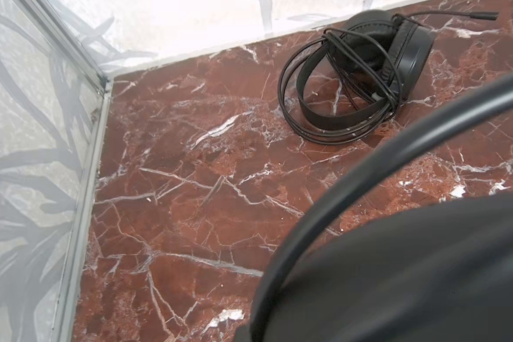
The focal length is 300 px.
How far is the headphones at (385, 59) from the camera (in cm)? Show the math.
Physical size ≈ 13.6 cm
Edges: (353, 16), (410, 91)
Apparent size = √((410 − 353)² + (91 − 16)²) = 94 px
Depth = focal length × physical size ÷ apparent size = 300 × 13.6 ÷ 94 = 43.4 cm
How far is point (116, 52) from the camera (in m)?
0.625
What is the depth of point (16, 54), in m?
0.482
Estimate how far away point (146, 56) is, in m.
0.639
